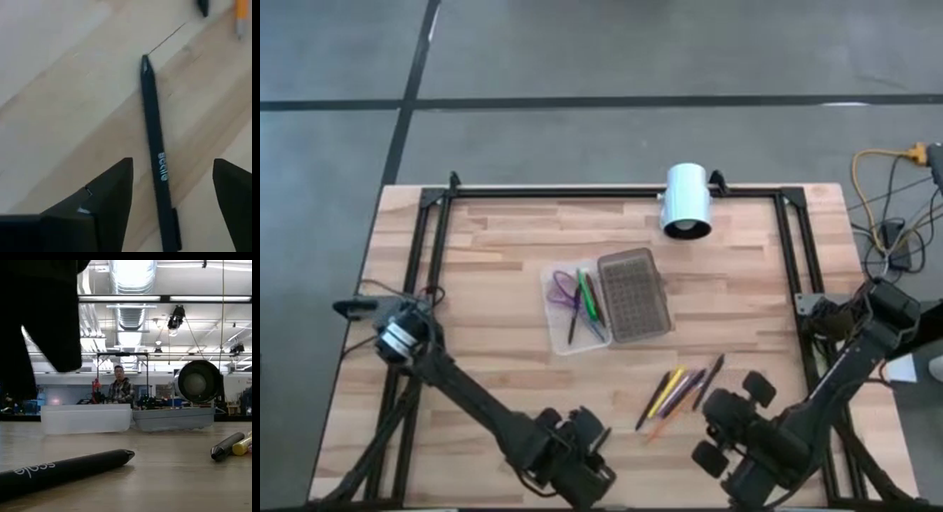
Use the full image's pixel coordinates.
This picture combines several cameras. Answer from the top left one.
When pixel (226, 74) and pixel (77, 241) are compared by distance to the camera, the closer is pixel (77, 241).
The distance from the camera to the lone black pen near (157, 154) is 5.5 inches.
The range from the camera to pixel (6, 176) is 5.4 inches.
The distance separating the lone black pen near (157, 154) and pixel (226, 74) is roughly 2.8 inches.
